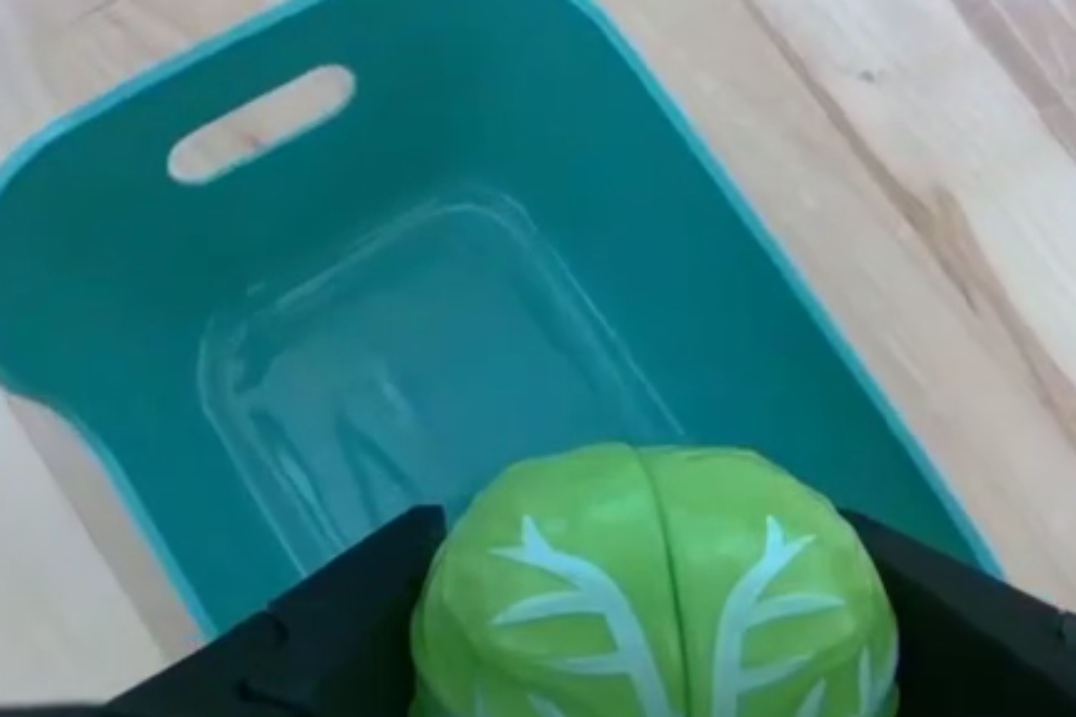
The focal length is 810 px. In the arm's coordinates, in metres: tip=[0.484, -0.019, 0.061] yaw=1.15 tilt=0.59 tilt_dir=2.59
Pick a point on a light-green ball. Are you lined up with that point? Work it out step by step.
Light-green ball: pixel (657, 643)
Where the gripper would land: (647, 553)
Offset right in the image ≈ -0.005 m
Offset up in the image ≈ -0.010 m
Image right, in the arm's axes = (cos(yaw), sin(yaw)) = (cos(1.15), sin(1.15)) = (0.408, 0.913)
Image up, in the arm's axes = (-sin(yaw), cos(yaw)) = (-0.913, 0.408)
Move = offset right * image right + offset up * image up = -0.005 * (0.408, 0.913) + (-0.010) * (-0.913, 0.408) = (0.007, -0.009) m
Goal = tip + move = (0.484, -0.019) + (0.007, -0.009) = (0.491, -0.028) m
Distance to move = sqrt(0.007^2 + (-0.009)^2) = 0.011 m
Lined up (within 0.02 m)? 0.011 < 0.02, so yes
